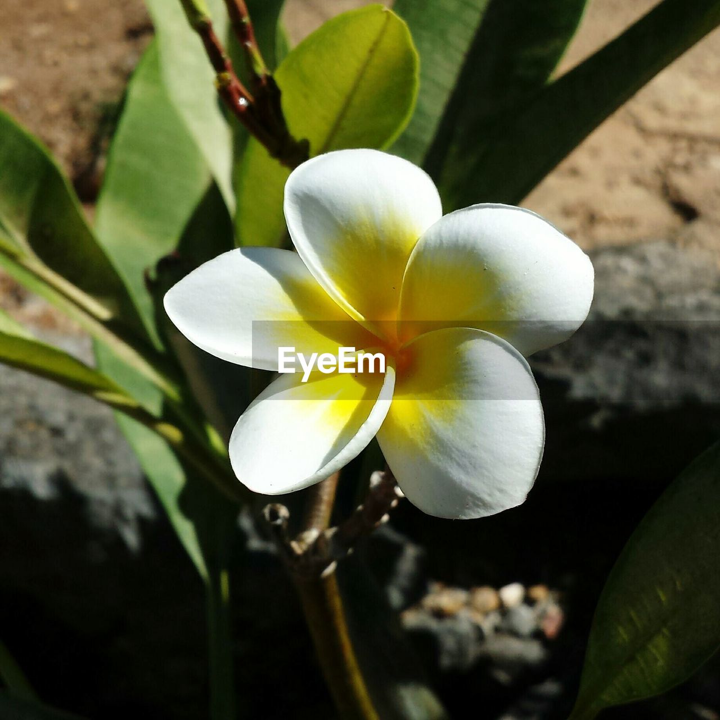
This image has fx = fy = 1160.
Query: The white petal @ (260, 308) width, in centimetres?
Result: 2.0 centimetres
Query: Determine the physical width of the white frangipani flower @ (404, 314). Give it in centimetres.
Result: 5.7 centimetres
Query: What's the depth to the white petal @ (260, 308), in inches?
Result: 7.4 inches
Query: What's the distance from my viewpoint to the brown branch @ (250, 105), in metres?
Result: 0.217 metres
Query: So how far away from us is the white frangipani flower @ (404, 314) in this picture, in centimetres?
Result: 19.2 centimetres
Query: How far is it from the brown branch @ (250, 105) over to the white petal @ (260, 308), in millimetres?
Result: 49 millimetres
